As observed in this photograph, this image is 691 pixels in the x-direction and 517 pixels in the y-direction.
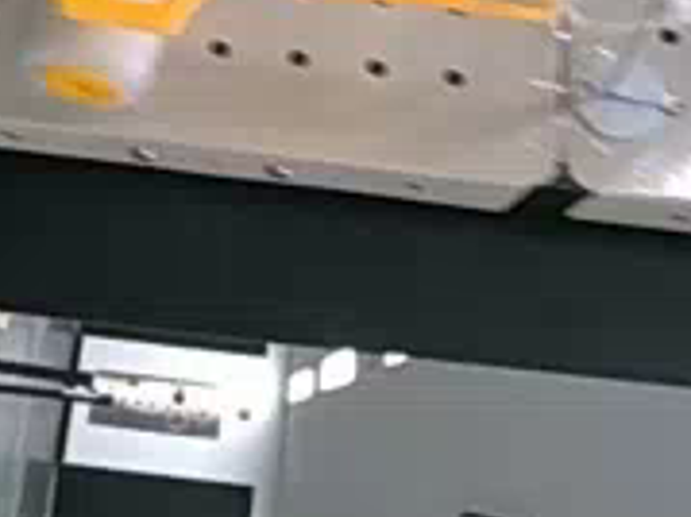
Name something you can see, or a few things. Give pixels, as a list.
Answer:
- clear hook [619,98]

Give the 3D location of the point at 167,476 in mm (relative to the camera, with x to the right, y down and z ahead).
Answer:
(-949, 1153, 4421)

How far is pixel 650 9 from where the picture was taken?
33.8 centimetres

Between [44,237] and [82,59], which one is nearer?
[82,59]

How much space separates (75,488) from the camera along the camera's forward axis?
4.385m

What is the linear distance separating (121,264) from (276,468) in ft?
13.358

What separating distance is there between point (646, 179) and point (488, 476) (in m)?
3.425

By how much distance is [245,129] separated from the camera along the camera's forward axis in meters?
0.298

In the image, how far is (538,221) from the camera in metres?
0.347

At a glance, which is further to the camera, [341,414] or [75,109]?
[341,414]

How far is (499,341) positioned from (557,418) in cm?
334.5

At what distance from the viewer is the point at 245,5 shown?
30.8cm

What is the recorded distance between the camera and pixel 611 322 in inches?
13.64

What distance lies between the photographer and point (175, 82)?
0.297 metres

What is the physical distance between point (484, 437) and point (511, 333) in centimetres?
337.8

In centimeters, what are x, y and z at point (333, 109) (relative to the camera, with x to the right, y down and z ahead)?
(-0.5, -5.4, 30.7)

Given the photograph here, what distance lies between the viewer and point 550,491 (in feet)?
11.517

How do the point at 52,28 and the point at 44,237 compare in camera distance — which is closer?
the point at 52,28
